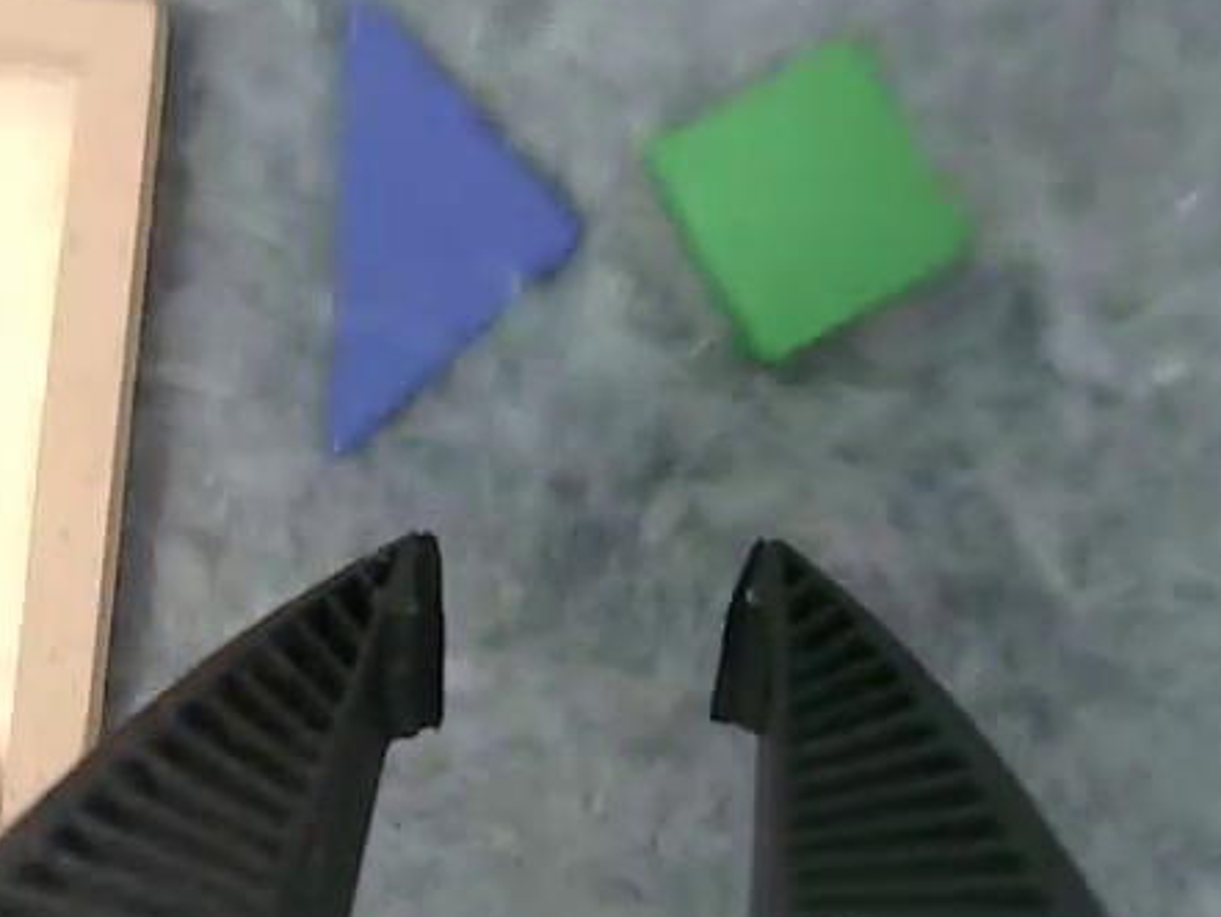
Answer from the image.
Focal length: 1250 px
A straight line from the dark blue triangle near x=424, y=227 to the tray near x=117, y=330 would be 0.04 m long.
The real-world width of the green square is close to 0.04 m.
